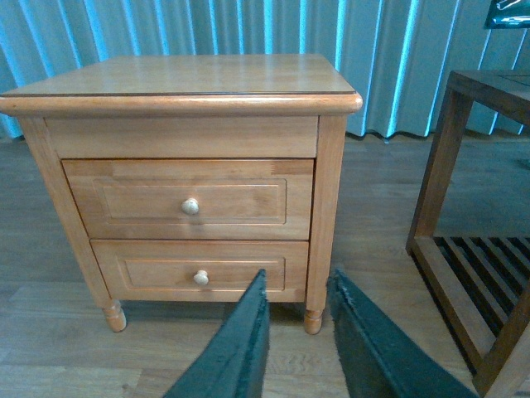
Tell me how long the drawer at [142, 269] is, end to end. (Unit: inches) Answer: Around 14.4 inches long.
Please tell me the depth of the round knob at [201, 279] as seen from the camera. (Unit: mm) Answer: It's roughly 572 millimetres from the lens.
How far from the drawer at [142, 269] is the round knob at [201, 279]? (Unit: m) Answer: About 0.109 metres apart.
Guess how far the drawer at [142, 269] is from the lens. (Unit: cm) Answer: About 58.5 centimetres.
